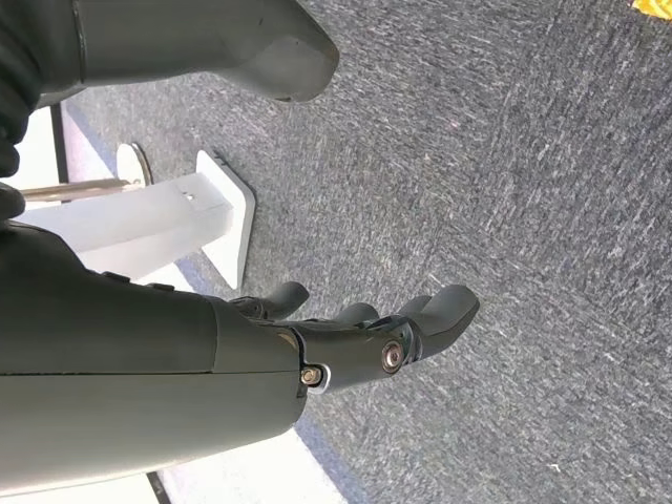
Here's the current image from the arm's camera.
In this picture, how far from the camera is pixel (375, 264) (cm)?
83.4

In this picture, how far from the camera is pixel (432, 236) (cm)?
71.8

In this picture, how far from the camera is pixel (618, 47) (cm)?
46.8

In this picture, how far from the camera is pixel (89, 248) (cm)?
98.3

In this picture, how far from the camera is pixel (592, 308) (cm)?
54.4

